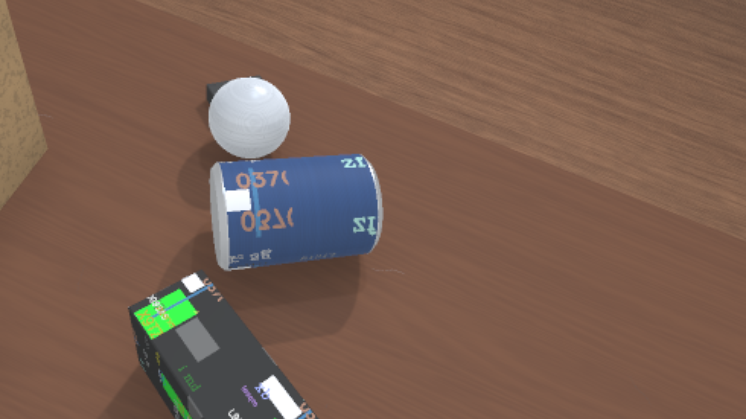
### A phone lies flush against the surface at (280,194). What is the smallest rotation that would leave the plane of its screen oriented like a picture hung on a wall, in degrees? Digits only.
67

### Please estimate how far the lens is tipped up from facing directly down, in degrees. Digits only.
44

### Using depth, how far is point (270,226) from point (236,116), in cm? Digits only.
12

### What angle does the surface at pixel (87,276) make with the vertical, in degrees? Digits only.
90

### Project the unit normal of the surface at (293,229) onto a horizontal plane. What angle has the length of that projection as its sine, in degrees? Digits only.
61

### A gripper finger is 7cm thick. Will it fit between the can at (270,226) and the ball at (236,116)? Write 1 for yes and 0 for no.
0

